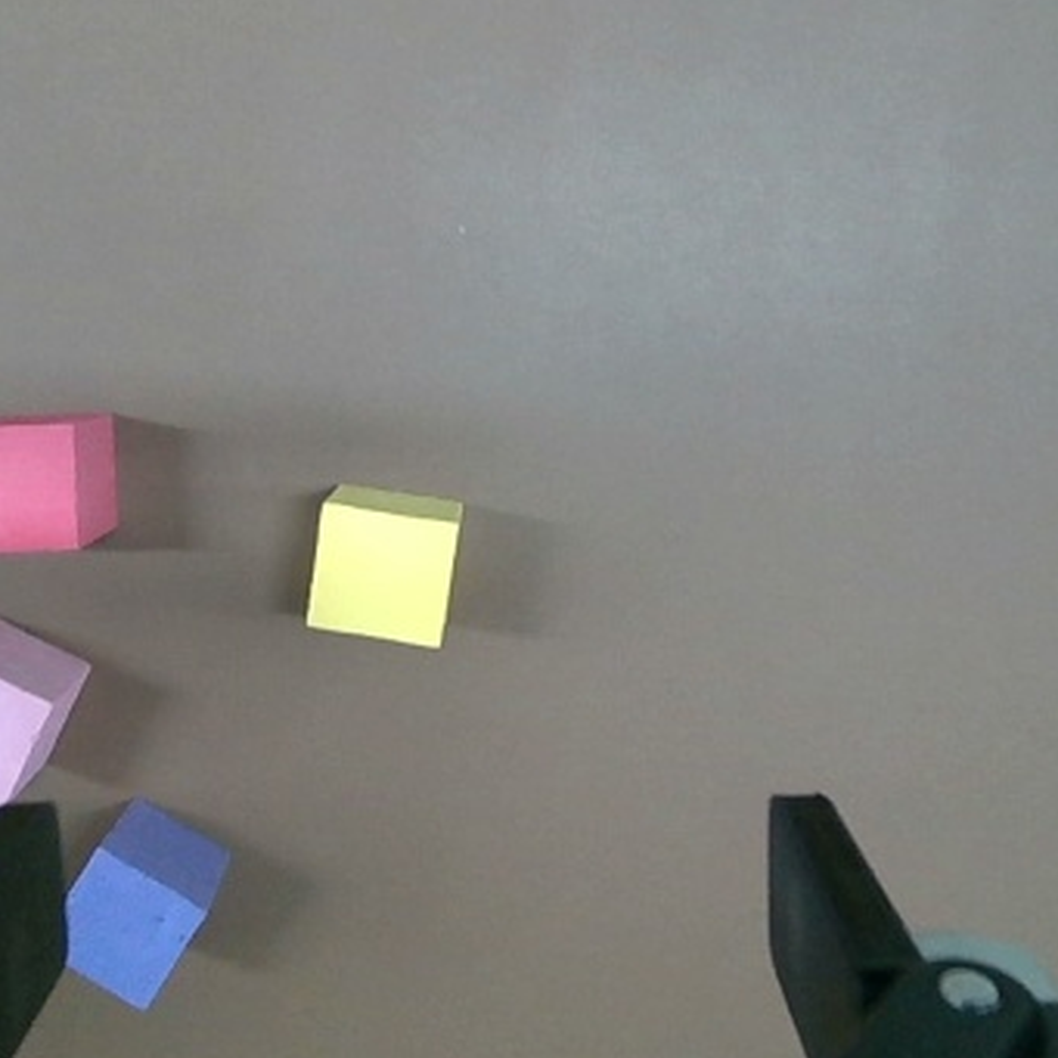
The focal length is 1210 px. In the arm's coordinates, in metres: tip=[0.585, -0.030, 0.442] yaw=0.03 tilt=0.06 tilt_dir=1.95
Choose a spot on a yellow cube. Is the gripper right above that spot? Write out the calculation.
Yellow cube: at (383, 572)
Spot straight below the gripper: (487, 446)
Error right in the picture: about -0.048 m
Error up in the picture: about -0.051 m
Picture right, in the arm's axes = (cos(yaw), sin(yaw)) = (cos(0.03), sin(0.03)) = (1.000, 0.030)
Picture up, in the arm's axes = (-sin(yaw), cos(yaw)) = (-0.030, 1.000)
Move = error right * picture right + error up * picture up = -0.048 * (1.000, 0.030) + (-0.051) * (-0.030, 1.000) = (-0.046, -0.052) m
New position = tip + move = (0.585, -0.030) + (-0.046, -0.052) = (0.539, -0.082) m
Length of the move = sqrt((-0.046)^2 + (-0.052)^2) = 0.069 m
Lined up (within 0.02 m)? 0.069 >= 0.02, so no
